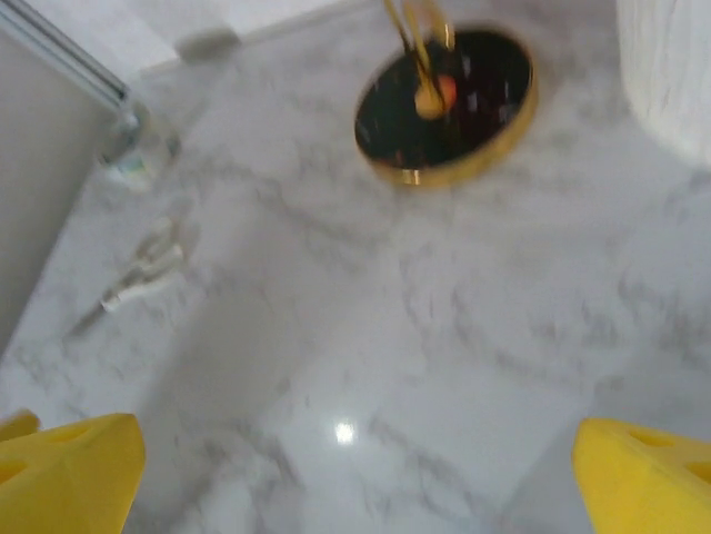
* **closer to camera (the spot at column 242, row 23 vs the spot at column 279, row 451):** The spot at column 279, row 451
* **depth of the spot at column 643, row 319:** 247 mm
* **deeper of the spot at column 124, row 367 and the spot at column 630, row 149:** The spot at column 124, row 367
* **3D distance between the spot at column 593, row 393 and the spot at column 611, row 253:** 87 mm
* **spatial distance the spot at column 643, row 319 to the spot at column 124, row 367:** 450 mm
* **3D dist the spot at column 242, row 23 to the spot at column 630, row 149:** 500 mm
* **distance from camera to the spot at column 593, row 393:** 245 mm
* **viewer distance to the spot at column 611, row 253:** 268 mm
